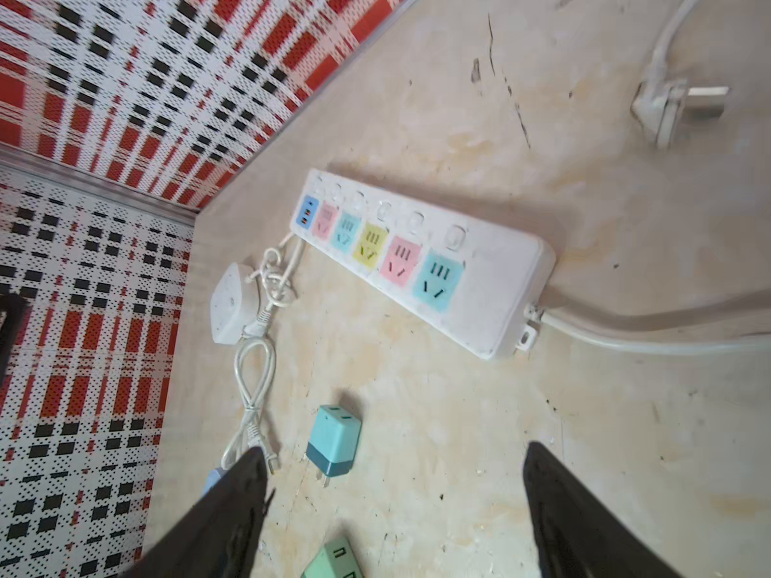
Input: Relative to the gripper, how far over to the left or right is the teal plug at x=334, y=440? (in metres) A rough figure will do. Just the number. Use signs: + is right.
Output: -0.05
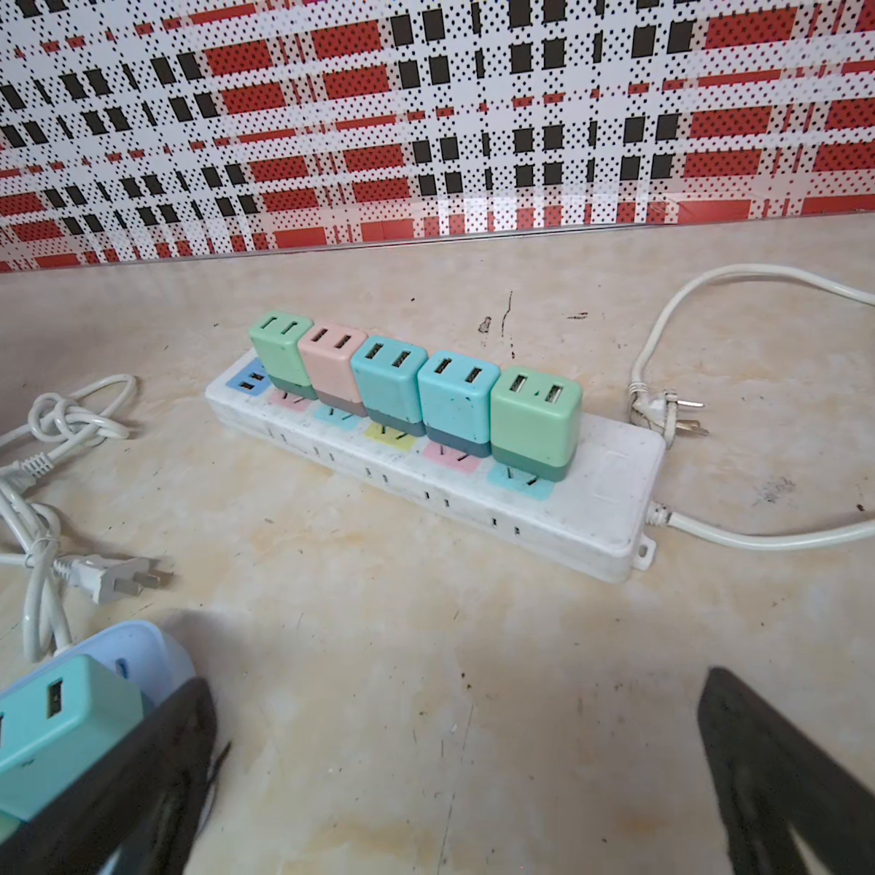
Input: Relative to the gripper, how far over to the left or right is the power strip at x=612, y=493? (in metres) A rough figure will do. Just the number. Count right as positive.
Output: 0.08
